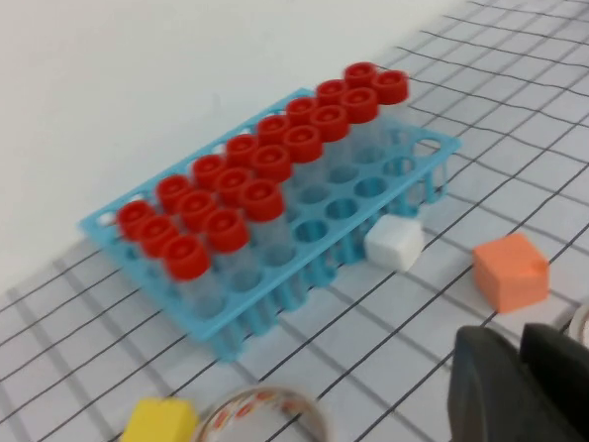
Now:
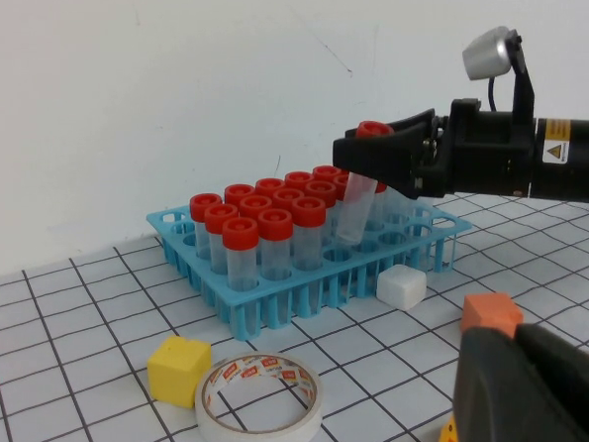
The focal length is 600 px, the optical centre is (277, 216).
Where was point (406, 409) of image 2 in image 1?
[434, 417]
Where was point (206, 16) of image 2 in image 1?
out of view
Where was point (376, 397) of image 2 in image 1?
[397, 409]
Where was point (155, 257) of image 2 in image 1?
[105, 263]
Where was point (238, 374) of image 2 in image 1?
[231, 417]
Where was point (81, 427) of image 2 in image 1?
out of view
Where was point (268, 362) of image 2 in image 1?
[263, 395]
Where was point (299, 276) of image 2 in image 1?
[272, 275]
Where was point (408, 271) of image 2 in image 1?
[398, 223]
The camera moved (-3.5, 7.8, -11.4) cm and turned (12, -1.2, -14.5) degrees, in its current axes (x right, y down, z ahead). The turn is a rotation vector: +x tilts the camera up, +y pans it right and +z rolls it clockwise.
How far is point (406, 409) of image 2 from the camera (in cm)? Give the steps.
Same point in image 1: (434, 417)
Lens distortion: small
Corrected for the turn = (434, 417) rotated by (-12, 1.2, 14.5) degrees = (386, 610)
Parallax in y = 610 − 409 = 201 px
Pixels from centre = 610 − 216 = 394 px
Depth = (focal length × move down − pixels from centre × move ahead) / parallax = (600 × 7.8 − 394 × (-11.4)) / 201 = (4680 − (-4491.6)) / 201 = 9171.6 / 201 = 45.6 cm
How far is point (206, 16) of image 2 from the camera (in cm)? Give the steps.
Same point in image 1: out of view, so can't triangulate
Depth ≈ 68.0 cm
